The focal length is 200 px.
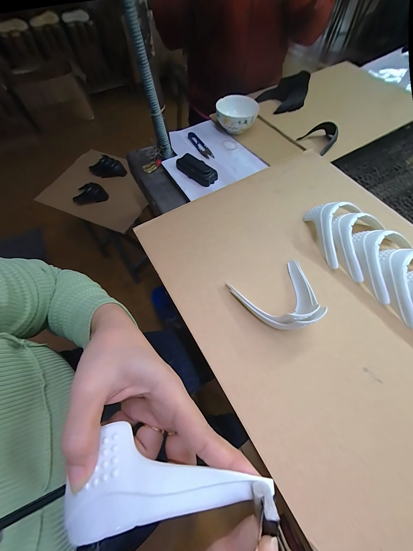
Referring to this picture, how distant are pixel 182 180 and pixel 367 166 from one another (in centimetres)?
55.7

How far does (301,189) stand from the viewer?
36.7 centimetres

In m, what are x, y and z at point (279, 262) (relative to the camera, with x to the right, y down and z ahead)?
(0.107, -0.019, 0.299)

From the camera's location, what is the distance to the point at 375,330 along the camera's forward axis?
0.843 feet

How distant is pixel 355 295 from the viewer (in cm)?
27.8

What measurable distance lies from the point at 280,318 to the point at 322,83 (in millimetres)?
859

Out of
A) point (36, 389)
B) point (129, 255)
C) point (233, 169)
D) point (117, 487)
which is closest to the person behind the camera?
point (117, 487)

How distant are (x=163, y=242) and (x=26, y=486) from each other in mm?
273

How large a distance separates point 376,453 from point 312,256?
22.9 cm

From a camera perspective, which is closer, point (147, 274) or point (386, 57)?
point (386, 57)

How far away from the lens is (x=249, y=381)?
0.758ft

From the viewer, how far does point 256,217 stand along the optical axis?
1.096ft

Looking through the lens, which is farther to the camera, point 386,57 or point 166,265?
point 386,57

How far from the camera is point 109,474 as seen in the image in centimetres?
12.3

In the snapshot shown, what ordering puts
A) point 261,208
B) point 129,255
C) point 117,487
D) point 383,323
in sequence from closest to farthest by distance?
point 117,487 < point 383,323 < point 261,208 < point 129,255

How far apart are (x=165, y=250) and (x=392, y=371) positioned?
0.32 metres

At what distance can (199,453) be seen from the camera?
0.12m

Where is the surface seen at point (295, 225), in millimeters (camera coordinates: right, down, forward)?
(146, -82, 337)

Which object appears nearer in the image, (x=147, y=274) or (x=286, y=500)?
(x=286, y=500)

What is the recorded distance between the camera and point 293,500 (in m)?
0.18

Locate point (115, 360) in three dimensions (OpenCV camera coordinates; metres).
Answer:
(-0.064, 0.059, 0.143)

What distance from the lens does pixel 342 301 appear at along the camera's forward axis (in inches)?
10.80

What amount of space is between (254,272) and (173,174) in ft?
1.25
